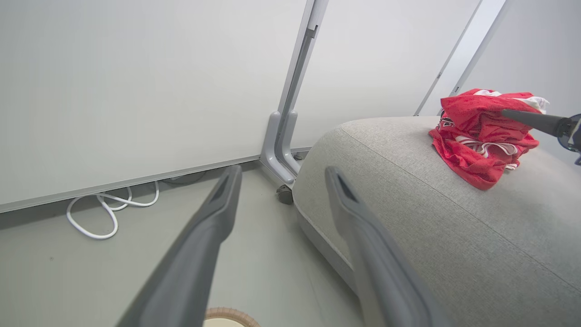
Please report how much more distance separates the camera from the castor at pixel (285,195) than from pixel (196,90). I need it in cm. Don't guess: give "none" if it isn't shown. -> Roughly 20.6 cm
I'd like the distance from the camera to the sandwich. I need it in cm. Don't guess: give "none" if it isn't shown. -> none
